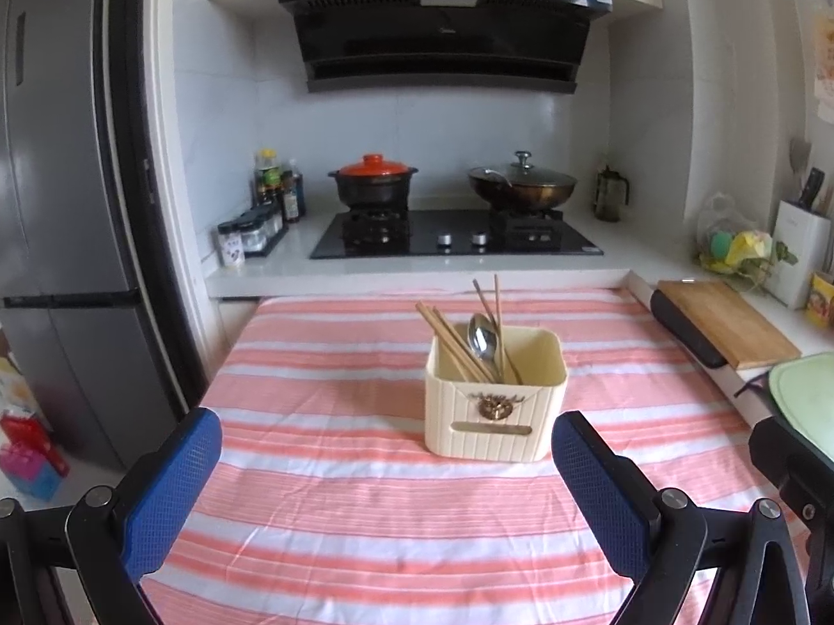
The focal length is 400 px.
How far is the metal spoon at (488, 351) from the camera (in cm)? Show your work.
Real size: about 8.3 cm
Edge pixels: (471, 317), (499, 374)
Size in the image = sqrt((499 - 471)^2 + (374 - 317)^2) = 64 px
Depth = focal length * real size / size in the image = 400 * 8.3 / 64 = 51.9 cm
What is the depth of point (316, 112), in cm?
124.0
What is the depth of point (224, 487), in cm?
42.7
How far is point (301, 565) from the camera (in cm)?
33.6
